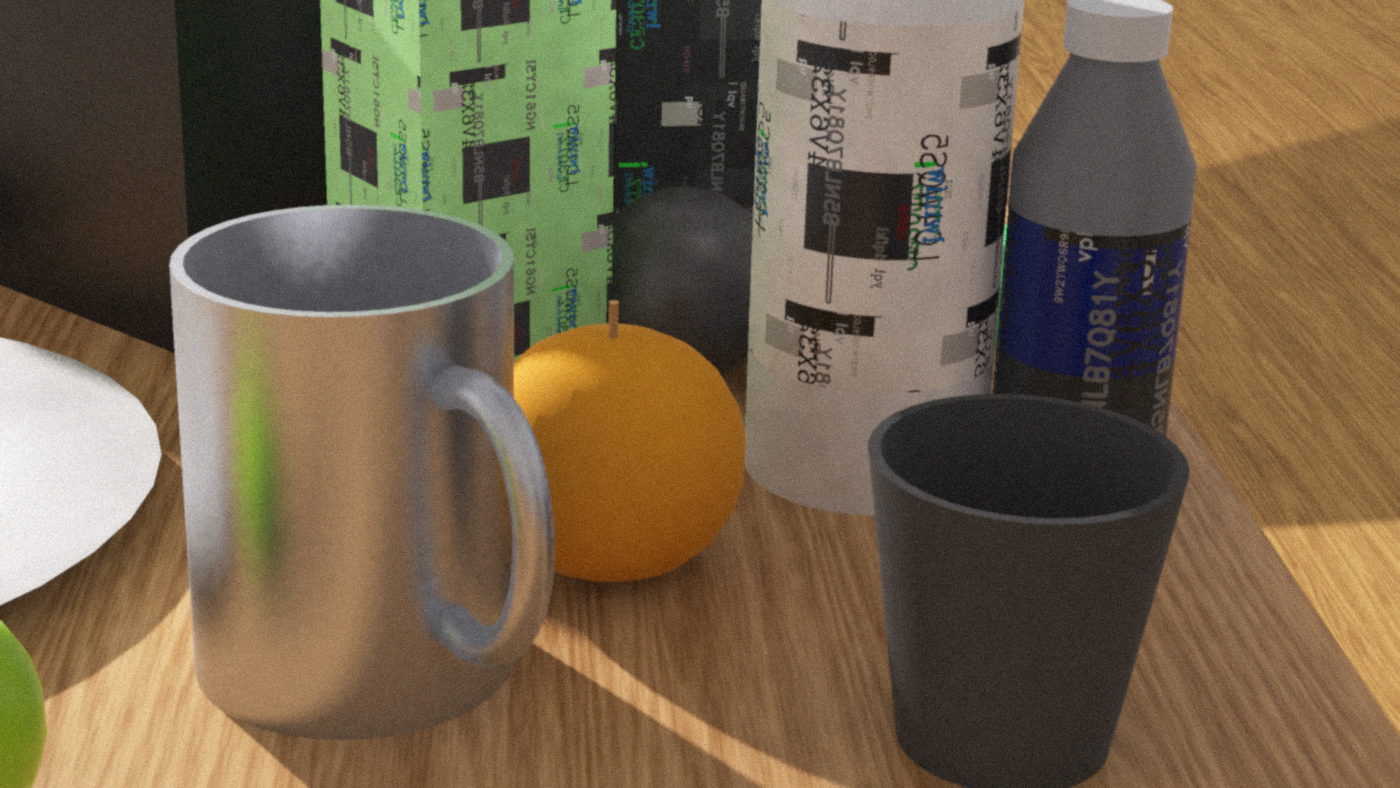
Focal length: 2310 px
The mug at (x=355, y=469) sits 54.2 centimetres from the camera.
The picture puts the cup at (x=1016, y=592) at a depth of 52.5 centimetres.
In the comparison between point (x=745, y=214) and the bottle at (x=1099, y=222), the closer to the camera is the bottle at (x=1099, y=222).
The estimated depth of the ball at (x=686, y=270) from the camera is 74.9 centimetres.
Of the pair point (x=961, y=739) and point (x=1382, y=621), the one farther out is point (x=1382, y=621).
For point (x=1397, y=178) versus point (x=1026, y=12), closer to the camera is point (x=1397, y=178).
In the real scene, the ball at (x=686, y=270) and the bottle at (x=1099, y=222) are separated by 14.7 centimetres, point to point.
